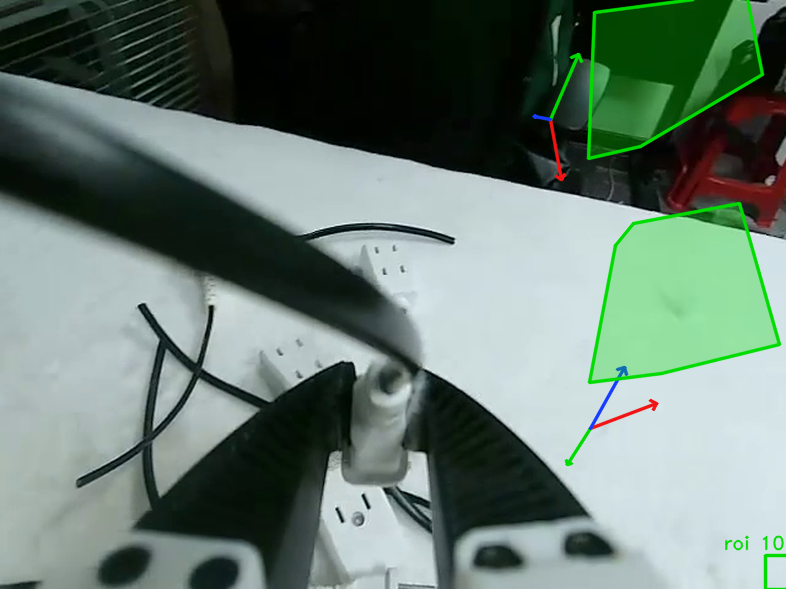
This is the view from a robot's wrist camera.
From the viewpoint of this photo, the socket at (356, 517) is 23.4 cm away.
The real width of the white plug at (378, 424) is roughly 1.2 cm.
